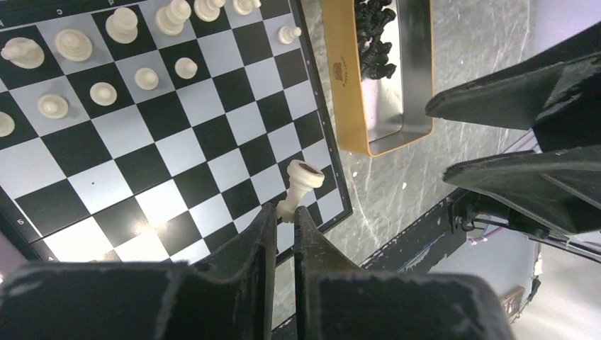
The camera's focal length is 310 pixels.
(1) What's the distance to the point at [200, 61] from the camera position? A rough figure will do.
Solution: 0.25 meters.
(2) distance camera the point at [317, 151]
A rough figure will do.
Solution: 0.33 meters.
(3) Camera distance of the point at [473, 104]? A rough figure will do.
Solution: 0.15 meters.
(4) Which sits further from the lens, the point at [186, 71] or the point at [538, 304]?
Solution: The point at [538, 304].
